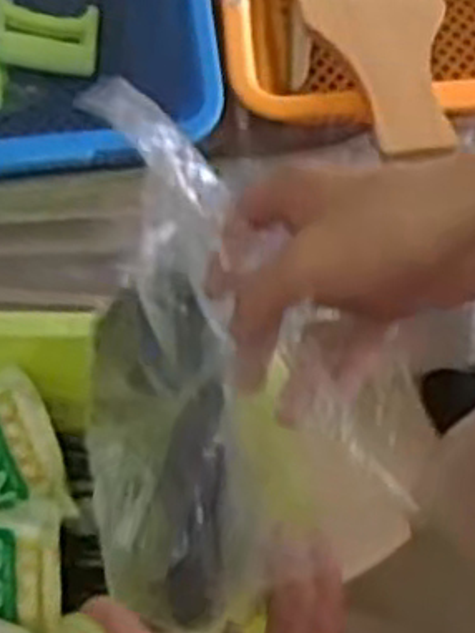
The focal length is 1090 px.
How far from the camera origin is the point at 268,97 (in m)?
0.695

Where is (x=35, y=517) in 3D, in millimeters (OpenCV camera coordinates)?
(-176, 173, 977)

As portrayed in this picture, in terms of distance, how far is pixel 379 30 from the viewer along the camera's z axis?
715 mm

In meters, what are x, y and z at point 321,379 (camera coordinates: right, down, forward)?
(0.036, 0.026, 0.480)

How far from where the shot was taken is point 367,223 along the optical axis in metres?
0.444

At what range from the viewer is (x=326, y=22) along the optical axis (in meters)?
0.713

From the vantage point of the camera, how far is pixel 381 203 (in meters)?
0.445

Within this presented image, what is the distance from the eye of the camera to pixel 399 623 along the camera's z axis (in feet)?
1.931

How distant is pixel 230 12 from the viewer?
28.17 inches

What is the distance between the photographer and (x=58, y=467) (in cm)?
99.7

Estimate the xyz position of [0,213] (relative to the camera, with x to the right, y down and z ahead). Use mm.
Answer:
(-186, -81, 850)

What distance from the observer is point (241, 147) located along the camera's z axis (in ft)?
2.715
